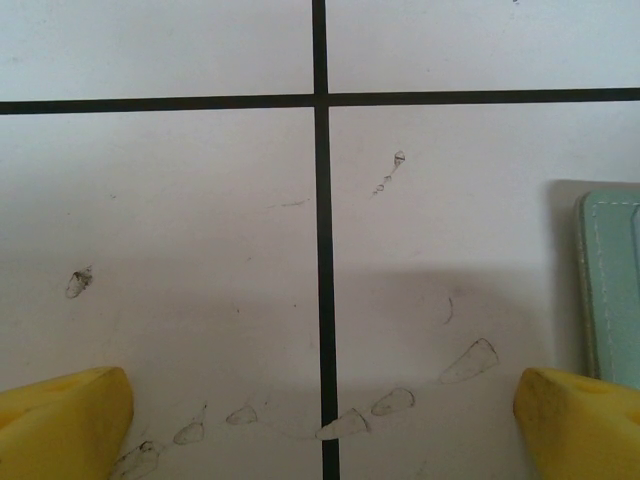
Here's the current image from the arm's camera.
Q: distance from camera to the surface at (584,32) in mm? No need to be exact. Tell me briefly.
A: Looks like 112 millimetres.
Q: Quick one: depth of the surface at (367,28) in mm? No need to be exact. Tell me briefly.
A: Roughly 113 millimetres from the viewpoint.
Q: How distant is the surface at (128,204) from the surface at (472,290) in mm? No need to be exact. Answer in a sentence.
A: I get 91 millimetres.
